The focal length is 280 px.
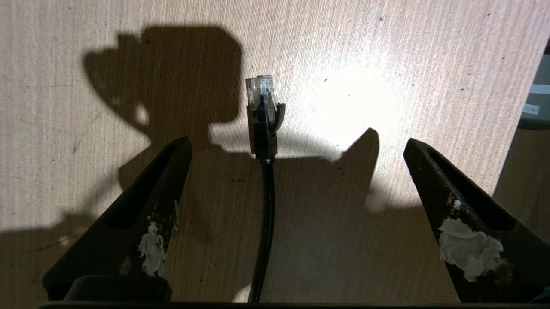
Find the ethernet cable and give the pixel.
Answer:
[263, 129]

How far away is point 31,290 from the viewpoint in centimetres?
17.3

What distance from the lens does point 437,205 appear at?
0.322ft

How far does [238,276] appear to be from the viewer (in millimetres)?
174

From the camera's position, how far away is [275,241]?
0.555 feet

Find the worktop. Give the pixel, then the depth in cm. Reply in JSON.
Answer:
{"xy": [386, 52], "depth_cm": 14.3}

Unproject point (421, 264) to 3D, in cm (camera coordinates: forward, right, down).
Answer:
(17.5, 9.3, 6.7)

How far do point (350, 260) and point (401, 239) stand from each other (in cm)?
3.4

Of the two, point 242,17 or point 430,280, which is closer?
point 242,17

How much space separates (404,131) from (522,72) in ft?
0.223

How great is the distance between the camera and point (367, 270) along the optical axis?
17.5cm

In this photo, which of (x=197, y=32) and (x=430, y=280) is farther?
(x=430, y=280)

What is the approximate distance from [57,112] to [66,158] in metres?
0.025

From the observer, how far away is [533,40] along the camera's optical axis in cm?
14.3

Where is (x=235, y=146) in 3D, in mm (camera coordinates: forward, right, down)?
(155, -21, -7)

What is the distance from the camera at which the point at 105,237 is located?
0.231 feet

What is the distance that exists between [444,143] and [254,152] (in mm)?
107

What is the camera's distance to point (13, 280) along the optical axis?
0.171 metres
